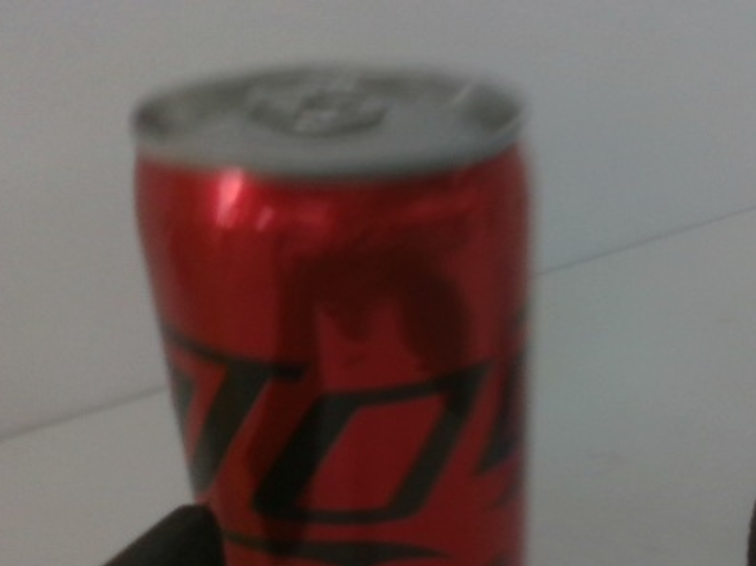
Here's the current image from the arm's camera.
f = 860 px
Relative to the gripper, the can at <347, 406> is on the left.
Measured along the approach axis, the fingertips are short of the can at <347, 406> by 122mm.
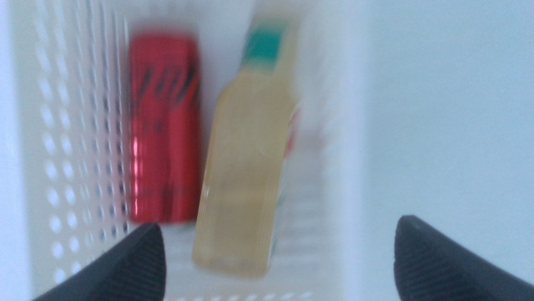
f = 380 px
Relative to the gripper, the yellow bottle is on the left.
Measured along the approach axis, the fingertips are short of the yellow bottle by 109mm.
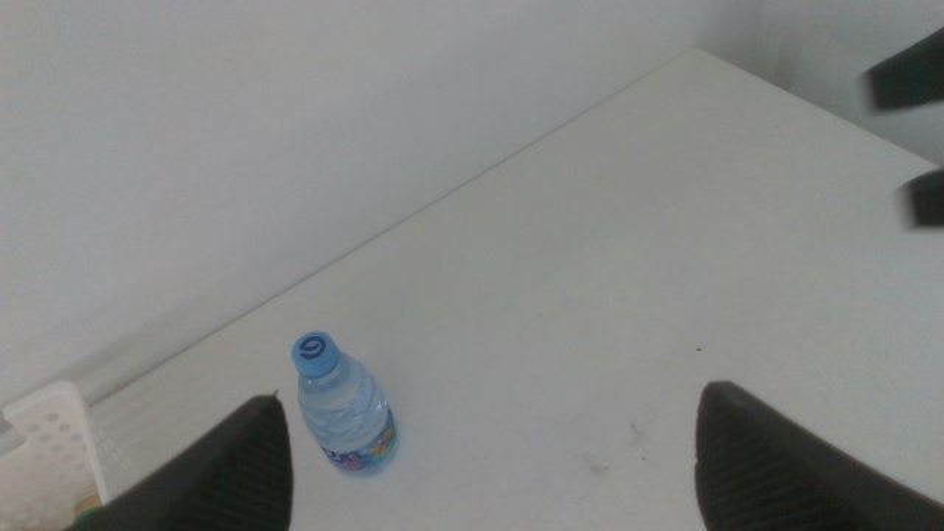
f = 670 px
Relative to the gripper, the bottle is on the left.
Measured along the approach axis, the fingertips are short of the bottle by 339mm.
